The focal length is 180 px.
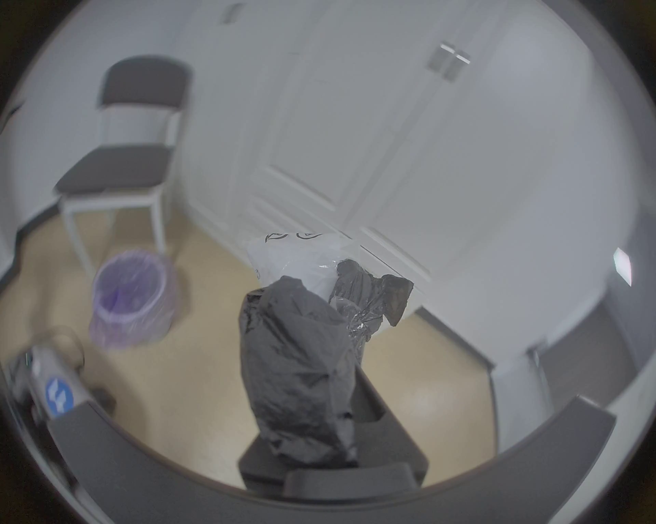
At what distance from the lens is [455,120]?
0.308 meters

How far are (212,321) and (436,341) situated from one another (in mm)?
1520

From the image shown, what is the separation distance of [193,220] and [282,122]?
0.746 metres

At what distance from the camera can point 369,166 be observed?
450 mm

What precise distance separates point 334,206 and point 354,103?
1.001 feet

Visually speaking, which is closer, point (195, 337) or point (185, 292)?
point (195, 337)

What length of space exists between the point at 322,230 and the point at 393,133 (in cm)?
36.2

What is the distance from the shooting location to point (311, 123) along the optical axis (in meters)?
0.431

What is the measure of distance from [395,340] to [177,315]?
113.5 cm

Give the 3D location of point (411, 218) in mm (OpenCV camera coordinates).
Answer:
(245, -128, 481)

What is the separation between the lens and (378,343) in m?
0.926

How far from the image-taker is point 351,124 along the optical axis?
15.89 inches

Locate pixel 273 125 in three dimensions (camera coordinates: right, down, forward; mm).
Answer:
(-176, -438, 461)

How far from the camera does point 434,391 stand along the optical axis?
0.856 meters

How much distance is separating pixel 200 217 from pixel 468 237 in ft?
3.780

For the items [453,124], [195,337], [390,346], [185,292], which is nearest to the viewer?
[453,124]

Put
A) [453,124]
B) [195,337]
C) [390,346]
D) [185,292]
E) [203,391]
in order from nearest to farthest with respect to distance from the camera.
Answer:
[453,124], [203,391], [195,337], [185,292], [390,346]

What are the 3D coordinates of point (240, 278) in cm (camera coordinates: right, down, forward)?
(-41.9, 7.4, 78.3)

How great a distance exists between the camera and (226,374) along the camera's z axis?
0.492 m

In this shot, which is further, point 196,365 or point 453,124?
point 196,365

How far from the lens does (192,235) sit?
785 millimetres

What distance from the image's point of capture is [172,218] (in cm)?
77.3

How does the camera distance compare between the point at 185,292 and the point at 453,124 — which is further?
the point at 185,292
